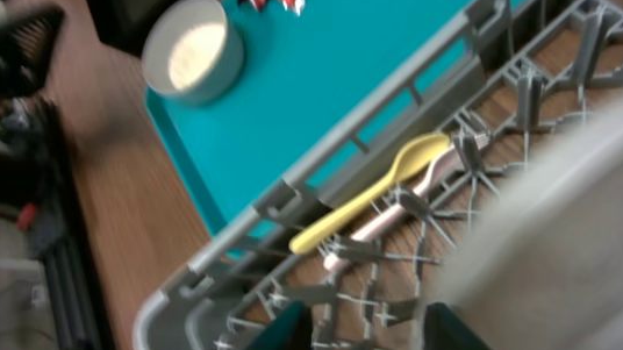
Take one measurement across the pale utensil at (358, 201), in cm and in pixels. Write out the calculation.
Physical span ≈ 15.3 cm
Edges: (297, 252), (441, 133)
Apparent span = √((441 − 297)² + (252 − 133)²) = 187 px
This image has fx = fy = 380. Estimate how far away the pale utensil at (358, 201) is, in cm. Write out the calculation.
Distance = focal length × physical span / apparent span = 380 × 15.3 / 187 = 31.1 cm
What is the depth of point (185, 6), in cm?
43.3
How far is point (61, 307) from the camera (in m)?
0.430
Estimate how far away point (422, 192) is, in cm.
28.2
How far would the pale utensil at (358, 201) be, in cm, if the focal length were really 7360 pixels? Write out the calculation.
Distance = focal length × physical span / apparent span = 7360 × 15.3 / 187 = 602.2 cm
